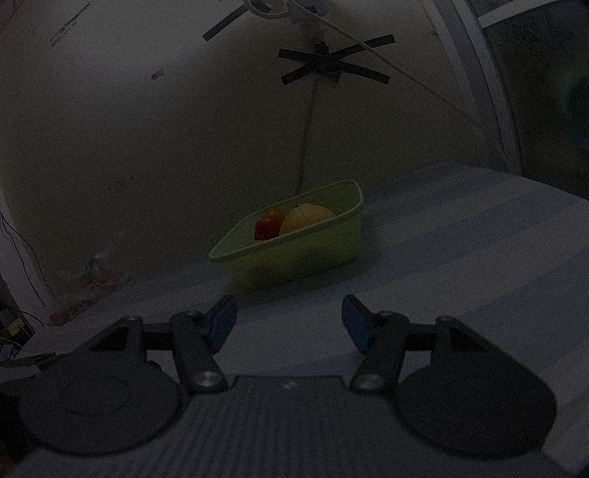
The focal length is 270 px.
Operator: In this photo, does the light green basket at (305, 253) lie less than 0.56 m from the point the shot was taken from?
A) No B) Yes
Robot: B
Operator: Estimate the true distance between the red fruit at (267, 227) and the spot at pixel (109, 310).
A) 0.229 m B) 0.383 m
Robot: B
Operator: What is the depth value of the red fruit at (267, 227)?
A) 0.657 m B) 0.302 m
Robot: B
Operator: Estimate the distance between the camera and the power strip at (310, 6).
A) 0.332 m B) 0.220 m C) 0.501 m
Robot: A
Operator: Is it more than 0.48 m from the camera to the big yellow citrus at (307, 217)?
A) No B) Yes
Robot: A
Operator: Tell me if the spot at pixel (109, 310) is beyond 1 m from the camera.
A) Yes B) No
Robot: B
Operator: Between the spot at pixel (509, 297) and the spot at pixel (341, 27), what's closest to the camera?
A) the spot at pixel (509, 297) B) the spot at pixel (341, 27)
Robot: A
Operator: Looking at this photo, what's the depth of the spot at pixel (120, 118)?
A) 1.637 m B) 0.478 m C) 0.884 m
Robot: B
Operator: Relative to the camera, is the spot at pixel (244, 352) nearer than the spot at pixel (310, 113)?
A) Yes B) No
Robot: A
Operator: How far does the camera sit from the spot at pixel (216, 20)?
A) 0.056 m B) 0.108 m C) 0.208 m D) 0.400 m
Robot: D
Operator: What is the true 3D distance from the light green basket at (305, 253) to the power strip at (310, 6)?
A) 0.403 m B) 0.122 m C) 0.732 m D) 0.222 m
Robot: A
